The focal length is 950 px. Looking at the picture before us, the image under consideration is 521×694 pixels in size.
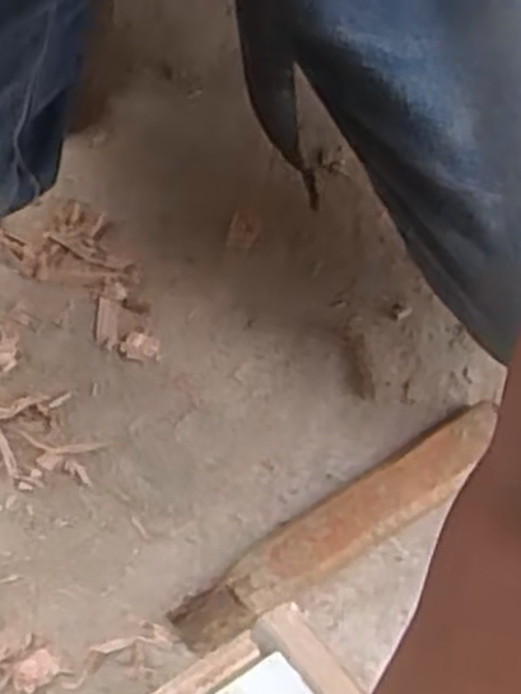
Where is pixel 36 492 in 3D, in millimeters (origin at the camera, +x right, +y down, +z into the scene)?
(-132, 86, 548)

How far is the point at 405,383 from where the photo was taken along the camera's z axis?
58.8cm

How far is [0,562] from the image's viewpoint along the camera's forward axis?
0.53 m

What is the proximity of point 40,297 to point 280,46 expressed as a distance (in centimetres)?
24.9

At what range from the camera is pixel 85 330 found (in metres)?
0.60

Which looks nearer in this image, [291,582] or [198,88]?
[291,582]

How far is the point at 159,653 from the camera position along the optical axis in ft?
1.68

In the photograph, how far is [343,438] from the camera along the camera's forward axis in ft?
1.89

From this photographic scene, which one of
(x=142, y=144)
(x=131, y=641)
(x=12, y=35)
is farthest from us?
(x=142, y=144)

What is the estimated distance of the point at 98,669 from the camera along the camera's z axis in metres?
0.51

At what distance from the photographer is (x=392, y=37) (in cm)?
42.5

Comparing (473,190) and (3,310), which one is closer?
(473,190)

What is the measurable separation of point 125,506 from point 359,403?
0.16 meters

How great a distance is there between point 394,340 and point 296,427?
8.6 centimetres

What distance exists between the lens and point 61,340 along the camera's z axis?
1.947 feet

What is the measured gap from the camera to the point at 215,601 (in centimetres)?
51.2

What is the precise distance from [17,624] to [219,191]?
1.026 ft

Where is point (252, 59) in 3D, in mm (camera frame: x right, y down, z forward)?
(-4, -127, 434)

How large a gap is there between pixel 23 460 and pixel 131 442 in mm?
65

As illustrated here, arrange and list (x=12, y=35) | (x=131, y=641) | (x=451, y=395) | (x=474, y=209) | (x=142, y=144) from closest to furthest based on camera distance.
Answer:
1. (x=12, y=35)
2. (x=474, y=209)
3. (x=131, y=641)
4. (x=451, y=395)
5. (x=142, y=144)

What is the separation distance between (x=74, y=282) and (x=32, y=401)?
0.282 feet

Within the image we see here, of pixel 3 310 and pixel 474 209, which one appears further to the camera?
pixel 3 310

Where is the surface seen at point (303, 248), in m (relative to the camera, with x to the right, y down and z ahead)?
(0.028, -0.063, 0.632)
